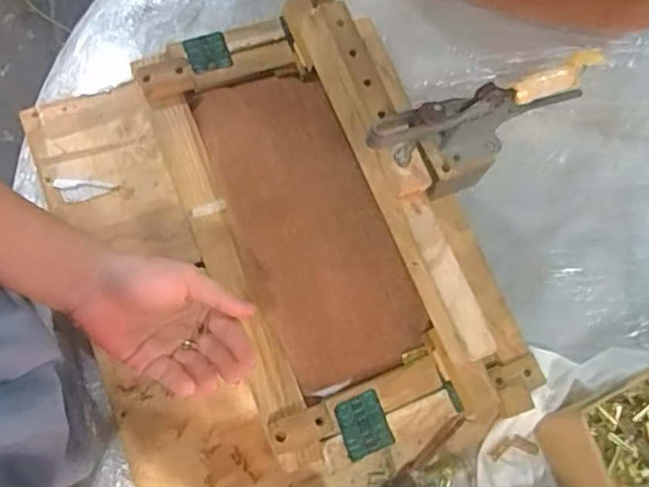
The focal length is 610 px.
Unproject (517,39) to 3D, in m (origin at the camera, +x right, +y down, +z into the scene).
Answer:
(0.263, -0.278, 0.830)

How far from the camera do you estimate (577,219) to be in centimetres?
75.4

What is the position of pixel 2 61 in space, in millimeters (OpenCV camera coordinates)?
(-883, -499, 1672)

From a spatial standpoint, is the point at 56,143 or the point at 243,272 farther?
the point at 56,143

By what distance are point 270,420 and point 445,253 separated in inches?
9.17

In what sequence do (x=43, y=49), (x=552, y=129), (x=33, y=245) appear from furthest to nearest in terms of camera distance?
(x=43, y=49)
(x=552, y=129)
(x=33, y=245)

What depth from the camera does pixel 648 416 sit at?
645 millimetres

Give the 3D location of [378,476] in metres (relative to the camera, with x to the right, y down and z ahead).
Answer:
(0.055, 0.239, 0.625)

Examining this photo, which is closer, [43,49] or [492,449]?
[492,449]

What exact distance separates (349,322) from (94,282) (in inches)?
10.23

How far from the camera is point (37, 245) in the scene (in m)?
0.447

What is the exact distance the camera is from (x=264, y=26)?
0.730 metres

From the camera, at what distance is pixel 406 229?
1.989 feet

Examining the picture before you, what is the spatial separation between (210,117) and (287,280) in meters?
0.213

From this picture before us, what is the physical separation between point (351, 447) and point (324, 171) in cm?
27.9

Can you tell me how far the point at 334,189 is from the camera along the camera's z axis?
2.079ft

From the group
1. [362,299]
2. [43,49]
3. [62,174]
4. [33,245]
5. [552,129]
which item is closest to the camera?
[33,245]

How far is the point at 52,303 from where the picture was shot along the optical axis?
18.11 inches

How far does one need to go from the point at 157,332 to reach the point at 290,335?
0.154 meters

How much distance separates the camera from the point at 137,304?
475mm

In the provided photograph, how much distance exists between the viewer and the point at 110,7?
808 millimetres

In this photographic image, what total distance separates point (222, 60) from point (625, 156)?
522 millimetres

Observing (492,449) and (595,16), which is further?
(595,16)
